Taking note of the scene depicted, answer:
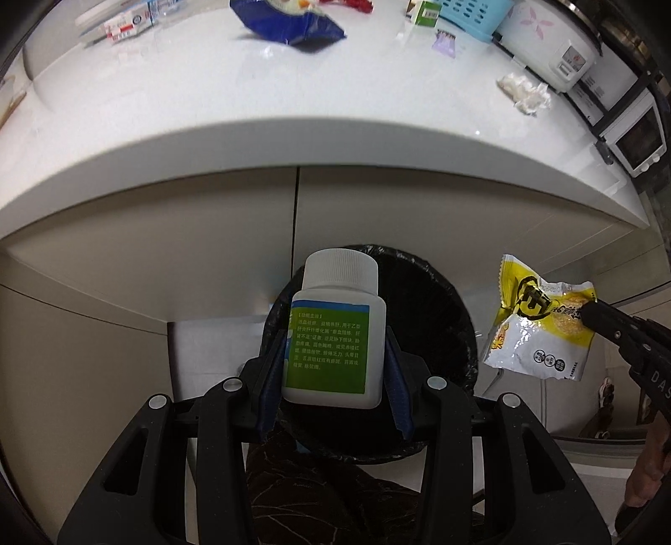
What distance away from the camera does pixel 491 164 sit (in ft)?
0.495

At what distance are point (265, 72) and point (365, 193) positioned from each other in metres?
0.132

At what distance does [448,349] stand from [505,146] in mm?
293

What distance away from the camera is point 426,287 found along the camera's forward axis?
1.136ft

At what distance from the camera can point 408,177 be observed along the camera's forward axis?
19.7 centimetres

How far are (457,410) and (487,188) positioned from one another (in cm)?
23.5

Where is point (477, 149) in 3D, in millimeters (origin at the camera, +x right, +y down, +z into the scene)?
(96, -84, 136)

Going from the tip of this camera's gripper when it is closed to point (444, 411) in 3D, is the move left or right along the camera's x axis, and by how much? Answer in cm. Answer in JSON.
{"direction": "right", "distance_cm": 3.2}

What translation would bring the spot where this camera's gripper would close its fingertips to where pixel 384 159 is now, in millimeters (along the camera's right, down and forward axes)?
(32, -106, 15)

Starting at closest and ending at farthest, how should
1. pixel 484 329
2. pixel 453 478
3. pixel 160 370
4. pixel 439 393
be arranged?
pixel 453 478
pixel 439 393
pixel 160 370
pixel 484 329

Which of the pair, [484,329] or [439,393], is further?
[484,329]

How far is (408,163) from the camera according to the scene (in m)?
0.150

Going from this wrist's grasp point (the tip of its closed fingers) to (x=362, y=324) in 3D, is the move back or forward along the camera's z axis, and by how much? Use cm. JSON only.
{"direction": "back", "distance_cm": 3.4}

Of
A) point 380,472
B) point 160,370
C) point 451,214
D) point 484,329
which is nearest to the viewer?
point 451,214

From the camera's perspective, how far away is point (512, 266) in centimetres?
14.6

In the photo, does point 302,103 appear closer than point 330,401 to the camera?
No

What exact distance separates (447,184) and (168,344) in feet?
3.145

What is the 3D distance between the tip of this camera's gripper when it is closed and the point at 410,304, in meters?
0.291

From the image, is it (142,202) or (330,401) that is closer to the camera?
(330,401)

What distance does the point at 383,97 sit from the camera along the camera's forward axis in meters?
0.123

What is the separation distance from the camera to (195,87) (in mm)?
106

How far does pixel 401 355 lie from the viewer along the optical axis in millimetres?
93

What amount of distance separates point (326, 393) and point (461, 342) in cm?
29.7

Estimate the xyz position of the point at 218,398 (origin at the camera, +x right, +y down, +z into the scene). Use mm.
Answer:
(-35, 37, 67)

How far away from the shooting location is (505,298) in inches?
5.90

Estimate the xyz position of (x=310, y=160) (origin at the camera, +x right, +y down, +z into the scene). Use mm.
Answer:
(-13, -67, 139)
